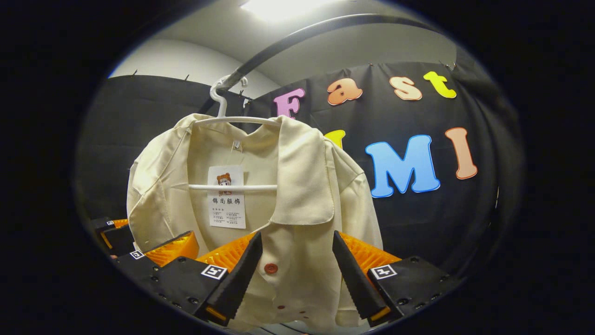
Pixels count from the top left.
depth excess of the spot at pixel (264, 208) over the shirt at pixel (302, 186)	29mm
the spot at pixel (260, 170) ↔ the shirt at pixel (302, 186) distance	71mm
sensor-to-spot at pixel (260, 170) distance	183mm
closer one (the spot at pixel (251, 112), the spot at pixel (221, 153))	The spot at pixel (221, 153)
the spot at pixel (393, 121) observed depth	582mm
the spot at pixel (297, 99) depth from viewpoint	939mm
